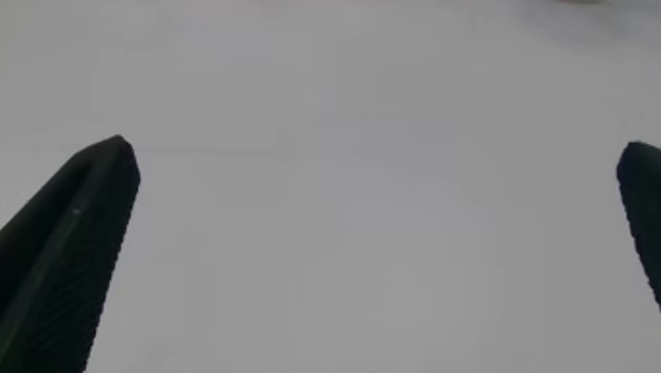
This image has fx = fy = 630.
distance the surface at [0, 29] to the surface at [239, 39]	6.0 inches
the surface at [239, 187] vs the surface at [448, 10] farther	the surface at [448, 10]
range to the surface at [216, 145]	13.3 inches
the surface at [269, 31] z-depth	16.6 inches
the surface at [73, 37]–the surface at [239, 187] distance	6.8 inches
depth of the surface at [239, 39]	16.2 inches
the surface at [448, 10] distance from the surface at [269, 31]	5.4 inches
